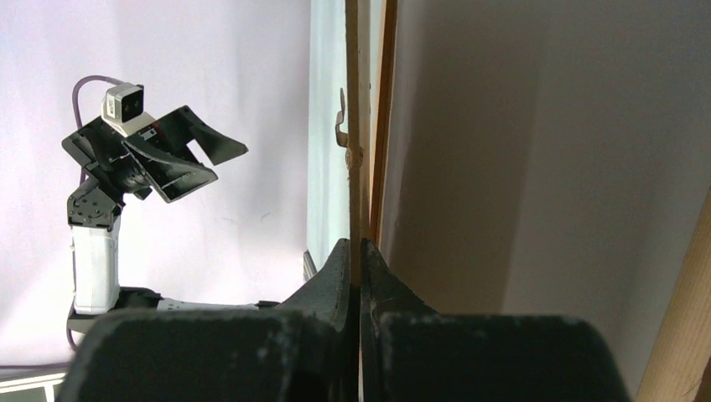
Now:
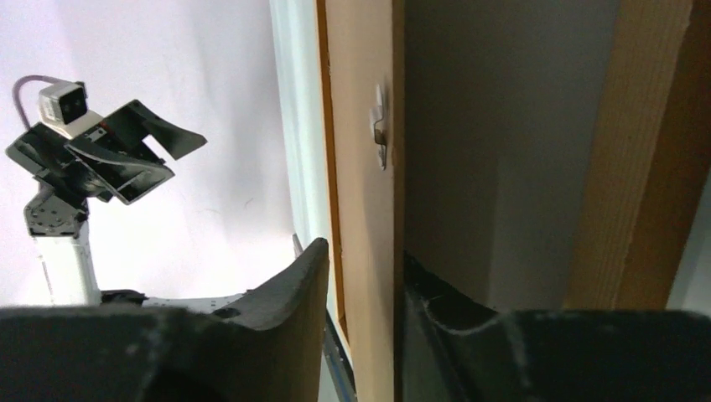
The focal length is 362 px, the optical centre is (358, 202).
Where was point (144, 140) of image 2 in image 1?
[188, 144]
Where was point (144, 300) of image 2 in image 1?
[160, 300]
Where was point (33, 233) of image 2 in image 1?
[71, 222]
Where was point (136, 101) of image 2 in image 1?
[186, 107]
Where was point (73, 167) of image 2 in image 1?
[119, 163]
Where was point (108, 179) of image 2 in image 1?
[155, 177]
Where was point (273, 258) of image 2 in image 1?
[280, 273]
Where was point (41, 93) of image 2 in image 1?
[108, 92]
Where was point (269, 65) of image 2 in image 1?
[301, 87]
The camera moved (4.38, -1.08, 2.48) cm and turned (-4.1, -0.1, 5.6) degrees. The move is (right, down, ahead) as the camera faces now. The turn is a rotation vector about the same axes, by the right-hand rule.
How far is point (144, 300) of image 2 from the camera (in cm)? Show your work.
In image 1: (160, 300)
Lens distortion: small
Without the rotation = (160, 300) rotated by (4.1, 0.1, -5.6) degrees = (173, 291)
Shift in x = 173 - 144 = 29 px
Pixels from centre = 173 - 358 = -185 px
Depth = (focal length * move right - pixels from centre * move ahead) / shift = (362 * 4.38 - (-185) * 2.48) / 29 = (1585.56 - (-458.8)) / 29 = 2044.36 / 29 = 70.5 cm
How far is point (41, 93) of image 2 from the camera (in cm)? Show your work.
In image 1: (108, 92)
Lens distortion: small
Without the rotation = (108, 92) rotated by (4.1, 0.1, -5.6) degrees = (92, 89)
Shift in x = 92 - 41 = 51 px
Pixels from centre = 92 - 358 = -266 px
Depth = (focal length * move right - pixels from centre * move ahead) / shift = (362 * 4.38 - (-266) * 2.48) / 51 = (1585.56 - (-659.68)) / 51 = 2245.24 / 51 = 44.0 cm
